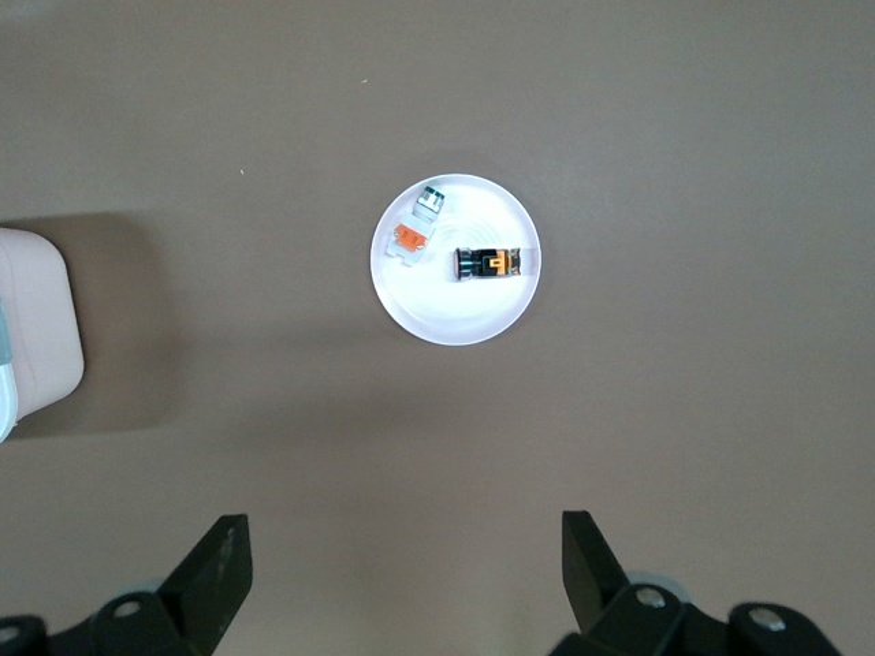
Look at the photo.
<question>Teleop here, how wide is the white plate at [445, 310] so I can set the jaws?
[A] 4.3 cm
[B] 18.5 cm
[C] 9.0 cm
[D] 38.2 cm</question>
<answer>B</answer>
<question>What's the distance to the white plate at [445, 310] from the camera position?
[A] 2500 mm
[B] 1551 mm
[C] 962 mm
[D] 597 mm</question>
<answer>D</answer>
